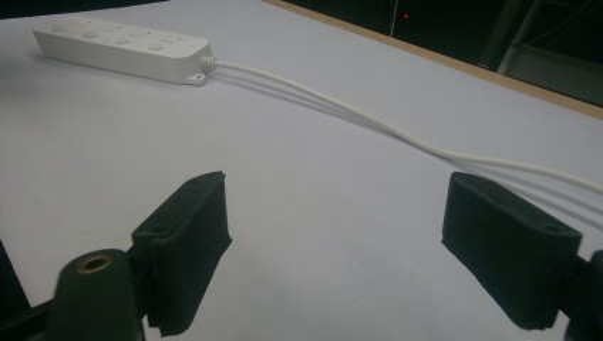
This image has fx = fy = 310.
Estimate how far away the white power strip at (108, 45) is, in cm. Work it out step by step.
Real size ≈ 19.7 cm
Edge pixels: (34, 32), (200, 62)
Size in pixels = sqrt((200 - 34)^2 + (62 - 32)^2) = 169 px
Distance = focal length * real size / size in pixels = 310 * 19.7 / 169 = 36.1 cm
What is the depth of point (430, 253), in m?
0.199
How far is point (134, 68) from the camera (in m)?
0.347
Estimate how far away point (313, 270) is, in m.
0.183
